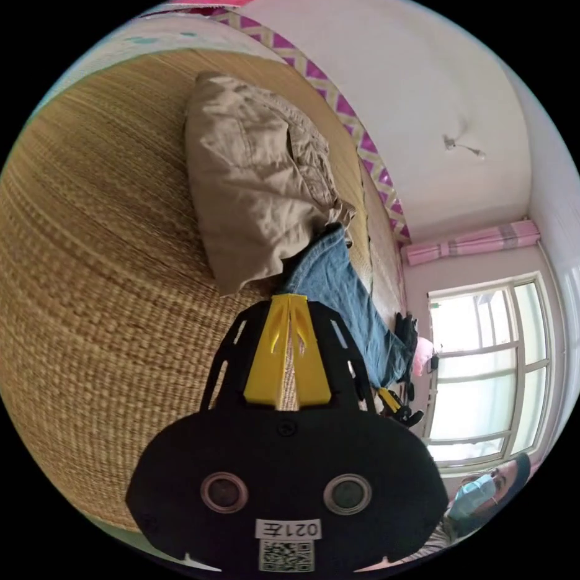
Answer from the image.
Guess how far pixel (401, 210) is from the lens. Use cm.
It's about 202.2 centimetres away.
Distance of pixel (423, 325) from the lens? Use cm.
Approximately 192.0 centimetres.
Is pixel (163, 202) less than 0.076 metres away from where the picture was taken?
no
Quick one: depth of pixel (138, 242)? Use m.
About 0.156 metres.
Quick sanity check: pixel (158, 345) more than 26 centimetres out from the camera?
no
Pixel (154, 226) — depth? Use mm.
About 171 millimetres from the camera.
